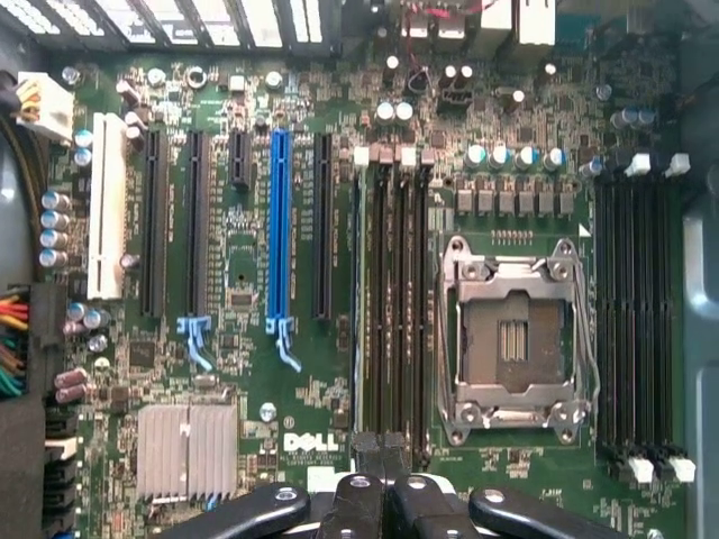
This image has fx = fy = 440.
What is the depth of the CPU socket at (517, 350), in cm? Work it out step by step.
True span ≈ 8.6 cm
Edges: (517, 256), (517, 428)
Span in pixels = 428 − 256 = 172 px
Distance = focal length × true span ÷ span in pixels = 440 × 8.6 ÷ 172 = 22.0 cm
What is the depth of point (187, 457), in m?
0.21
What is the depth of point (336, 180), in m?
0.22
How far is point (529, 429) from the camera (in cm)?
22.3
